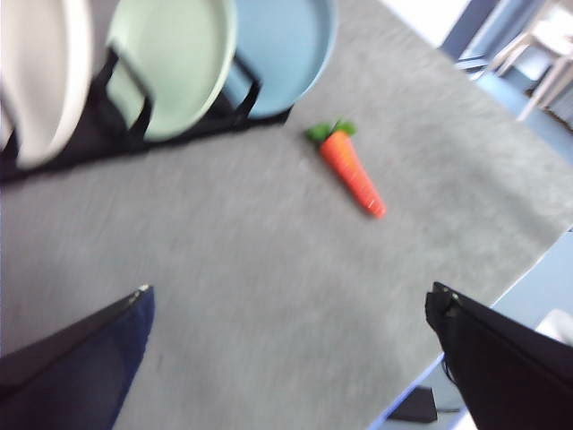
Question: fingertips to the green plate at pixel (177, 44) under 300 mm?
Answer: No.

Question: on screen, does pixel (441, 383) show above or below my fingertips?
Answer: Below.

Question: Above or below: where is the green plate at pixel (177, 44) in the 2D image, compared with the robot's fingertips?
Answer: Above.

